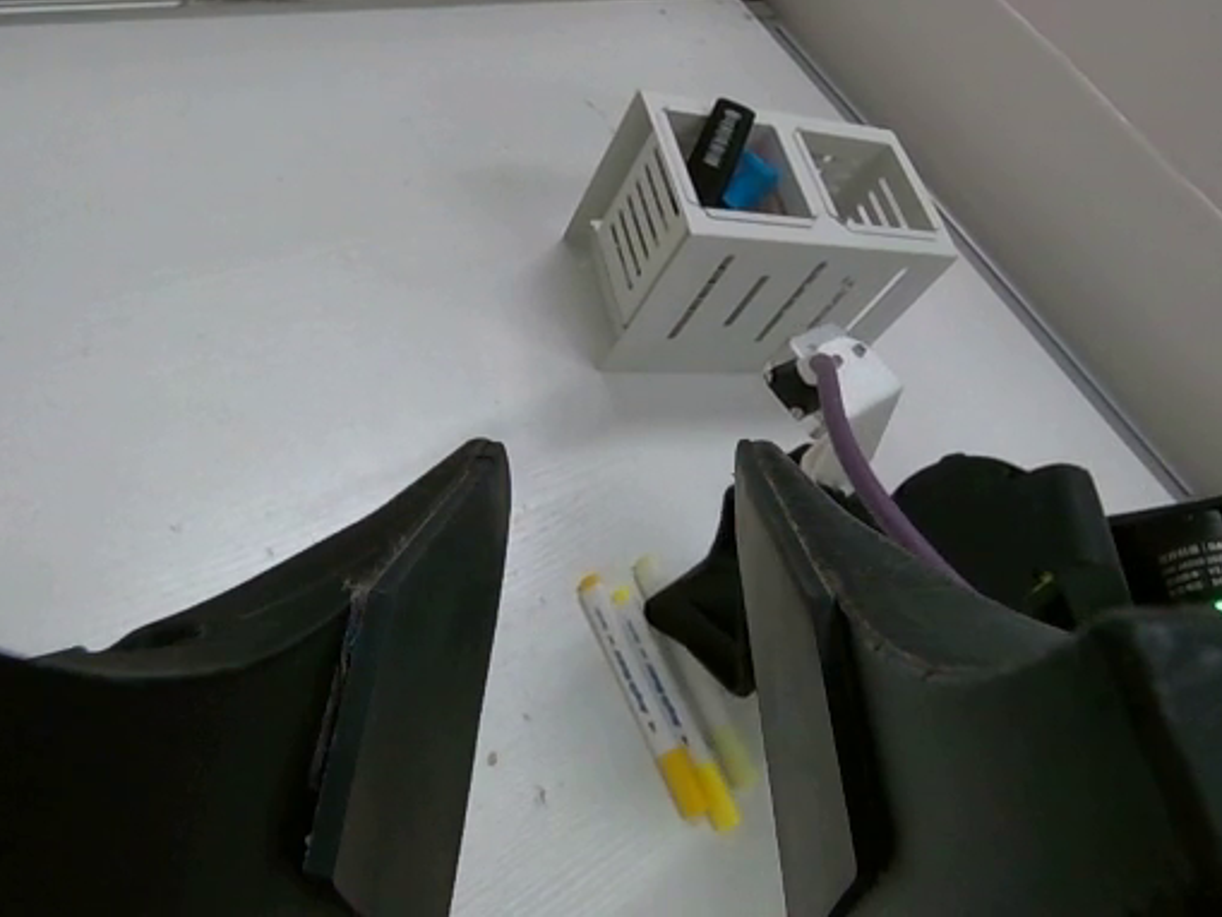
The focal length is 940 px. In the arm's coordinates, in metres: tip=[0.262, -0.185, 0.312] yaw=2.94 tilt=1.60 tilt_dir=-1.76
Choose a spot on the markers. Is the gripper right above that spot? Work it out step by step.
Markers: pixel (661, 692)
Spot straight below the gripper: (334, 868)
Offset right in the picture ≈ 0.137 m
Offset up in the picture ≈ 0.087 m
Picture right, in the arm's axes = (cos(yaw), sin(yaw)) = (cos(2.94), sin(2.94)) = (-0.980, 0.200)
Picture up, in the arm's axes = (-sin(yaw), cos(yaw)) = (-0.200, -0.980)
Move = offset right × picture right + offset up × picture up = 0.137 × (-0.980, 0.200) + 0.087 × (-0.200, -0.980) = (-0.152, -0.058) m
Target = tip + move = (0.262, -0.185) + (-0.152, -0.058) = (0.110, -0.243) m
Distance to move = √((-0.152)² + (-0.058)²) = 0.163 m
Lined up (within 0.02 m)? 0.163 ≥ 0.02, so no
